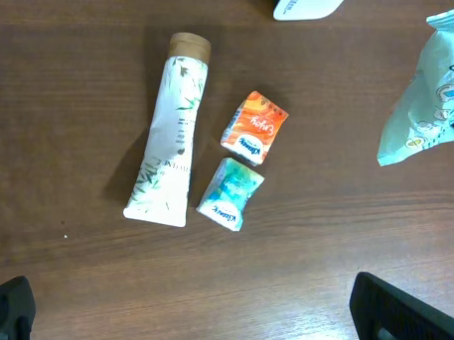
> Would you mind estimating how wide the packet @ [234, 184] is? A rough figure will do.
5 cm.
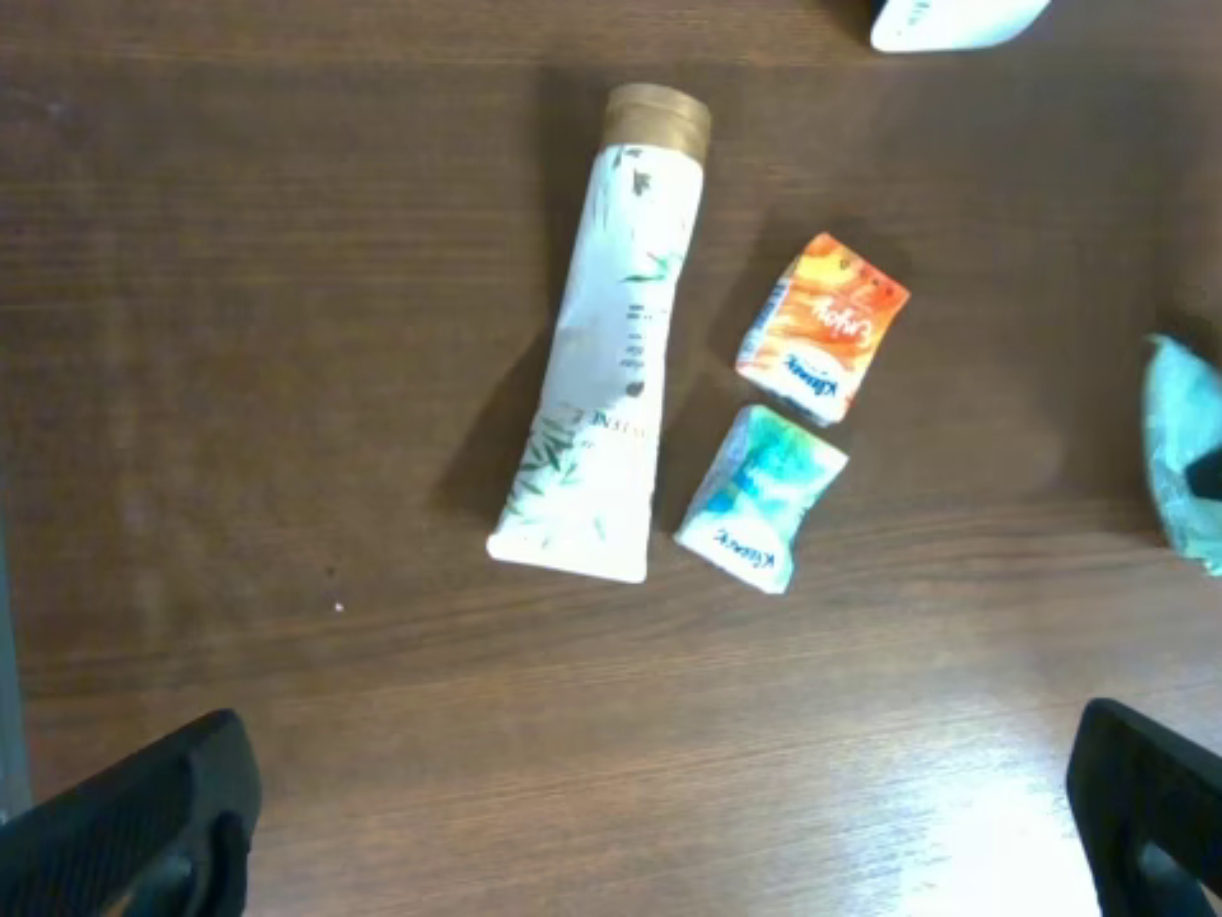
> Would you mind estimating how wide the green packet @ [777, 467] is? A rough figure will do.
5 cm.
